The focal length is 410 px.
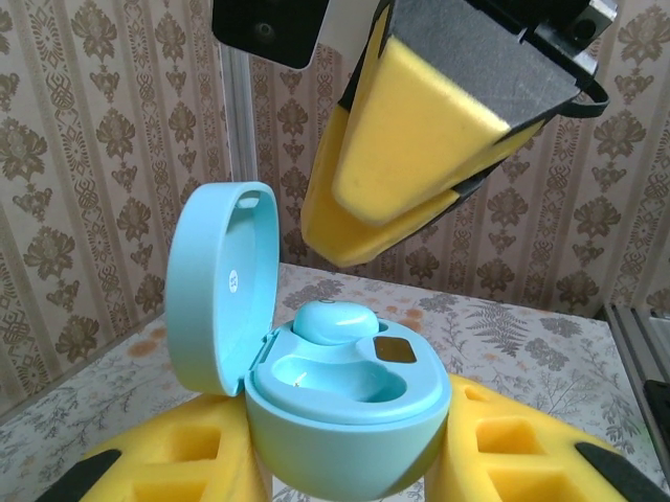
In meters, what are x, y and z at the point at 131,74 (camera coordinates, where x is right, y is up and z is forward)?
(-0.312, 0.267, 0.609)

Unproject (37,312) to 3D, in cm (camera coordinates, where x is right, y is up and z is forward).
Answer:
(-39.8, -8.0, 53.3)

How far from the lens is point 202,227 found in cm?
6.1

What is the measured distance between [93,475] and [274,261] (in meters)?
0.062

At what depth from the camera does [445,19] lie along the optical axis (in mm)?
99

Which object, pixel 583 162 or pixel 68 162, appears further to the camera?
pixel 583 162

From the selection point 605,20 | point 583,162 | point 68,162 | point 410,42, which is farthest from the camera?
point 583,162

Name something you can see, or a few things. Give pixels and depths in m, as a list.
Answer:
- open blue charging case [345,418]: 0.061 m

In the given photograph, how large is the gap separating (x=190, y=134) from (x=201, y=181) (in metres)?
0.093

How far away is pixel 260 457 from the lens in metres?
0.070

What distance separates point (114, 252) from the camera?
24.86 inches

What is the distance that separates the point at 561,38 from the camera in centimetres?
12.3

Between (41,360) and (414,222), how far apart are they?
2.012 ft

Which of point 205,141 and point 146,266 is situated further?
point 205,141

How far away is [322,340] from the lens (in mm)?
93

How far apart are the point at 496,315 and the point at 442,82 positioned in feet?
2.170

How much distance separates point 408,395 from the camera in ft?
0.222

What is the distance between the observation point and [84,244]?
1.904ft
